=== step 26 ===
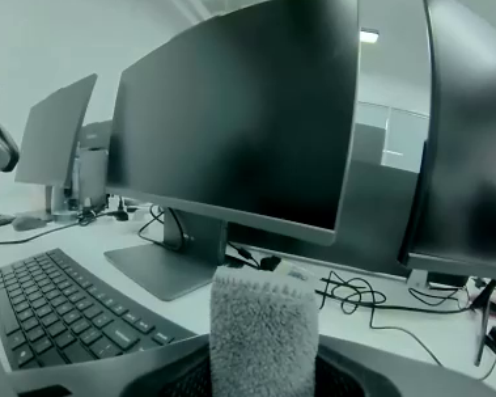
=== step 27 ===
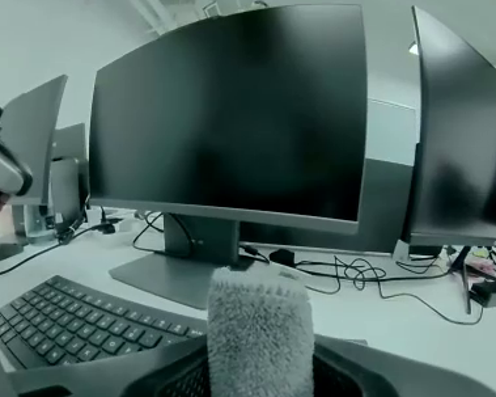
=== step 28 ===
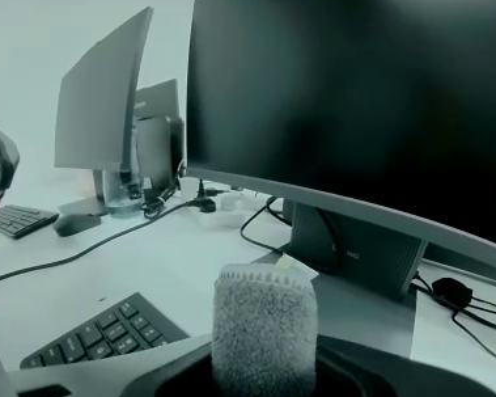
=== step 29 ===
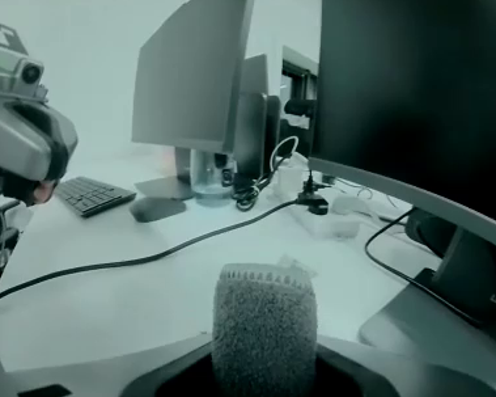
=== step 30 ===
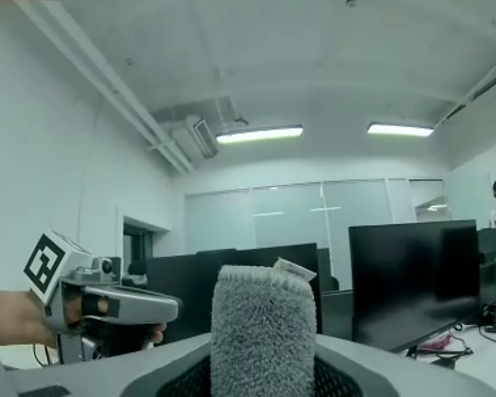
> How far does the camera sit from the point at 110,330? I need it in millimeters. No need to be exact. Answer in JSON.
{"value_mm": 177}
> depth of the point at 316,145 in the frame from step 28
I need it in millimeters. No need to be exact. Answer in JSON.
{"value_mm": 181}
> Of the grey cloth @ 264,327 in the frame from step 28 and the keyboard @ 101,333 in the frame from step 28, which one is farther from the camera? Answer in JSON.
{"value": "keyboard"}
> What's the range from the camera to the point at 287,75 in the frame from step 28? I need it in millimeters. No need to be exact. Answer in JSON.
{"value_mm": 190}
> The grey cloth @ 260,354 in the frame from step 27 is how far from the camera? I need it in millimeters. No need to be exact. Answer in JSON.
{"value_mm": 53}
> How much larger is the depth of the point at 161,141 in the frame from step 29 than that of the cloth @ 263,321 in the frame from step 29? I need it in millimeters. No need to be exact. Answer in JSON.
{"value_mm": 376}
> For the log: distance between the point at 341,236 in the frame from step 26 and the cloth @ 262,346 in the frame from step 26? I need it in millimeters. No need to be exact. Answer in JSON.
{"value_mm": 417}
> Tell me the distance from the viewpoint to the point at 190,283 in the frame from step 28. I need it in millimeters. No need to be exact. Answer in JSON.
{"value_mm": 225}
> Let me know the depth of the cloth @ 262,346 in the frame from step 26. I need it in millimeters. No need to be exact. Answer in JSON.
{"value_mm": 55}
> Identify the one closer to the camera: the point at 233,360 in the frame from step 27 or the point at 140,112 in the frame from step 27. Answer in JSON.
{"value": "point at 233,360 in the frame from step 27"}
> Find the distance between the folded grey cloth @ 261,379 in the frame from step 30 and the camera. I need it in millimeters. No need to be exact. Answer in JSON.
{"value_mm": 53}
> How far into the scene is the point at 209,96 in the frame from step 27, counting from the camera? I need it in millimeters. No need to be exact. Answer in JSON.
{"value_mm": 284}
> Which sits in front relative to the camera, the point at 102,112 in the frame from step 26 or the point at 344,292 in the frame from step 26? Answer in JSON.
{"value": "point at 344,292 in the frame from step 26"}
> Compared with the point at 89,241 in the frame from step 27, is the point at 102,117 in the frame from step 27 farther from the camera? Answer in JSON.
{"value": false}
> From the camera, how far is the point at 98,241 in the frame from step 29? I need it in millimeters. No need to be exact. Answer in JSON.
{"value_mm": 265}
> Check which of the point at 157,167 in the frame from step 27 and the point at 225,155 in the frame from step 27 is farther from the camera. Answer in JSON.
{"value": "point at 157,167 in the frame from step 27"}
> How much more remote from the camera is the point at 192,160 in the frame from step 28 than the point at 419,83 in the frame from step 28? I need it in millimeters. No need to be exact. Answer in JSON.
{"value_mm": 216}
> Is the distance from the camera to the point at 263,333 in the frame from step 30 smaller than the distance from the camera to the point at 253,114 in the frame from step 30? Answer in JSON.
{"value": true}
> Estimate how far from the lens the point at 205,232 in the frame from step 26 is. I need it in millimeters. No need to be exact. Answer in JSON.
{"value_mm": 357}
